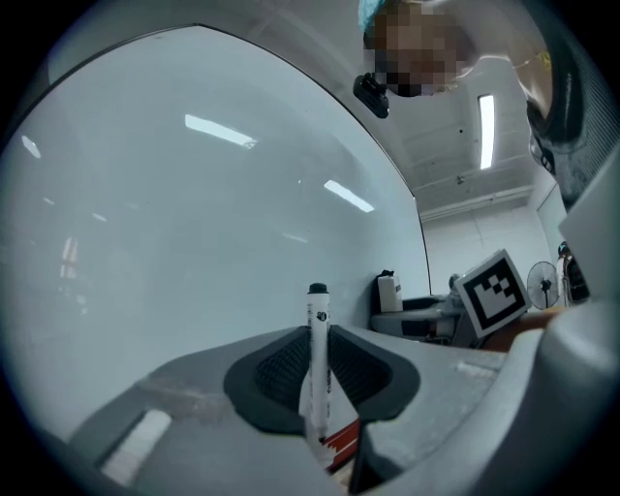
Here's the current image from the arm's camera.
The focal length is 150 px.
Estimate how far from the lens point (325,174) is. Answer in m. 0.21 m
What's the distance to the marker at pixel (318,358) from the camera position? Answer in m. 0.10 m
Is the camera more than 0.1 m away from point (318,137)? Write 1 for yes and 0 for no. 1
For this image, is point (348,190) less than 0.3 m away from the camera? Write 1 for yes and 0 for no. 1
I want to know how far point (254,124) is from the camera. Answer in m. 0.14 m
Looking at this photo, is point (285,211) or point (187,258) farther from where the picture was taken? Point (285,211)
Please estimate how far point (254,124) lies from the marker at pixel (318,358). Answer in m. 0.26 m
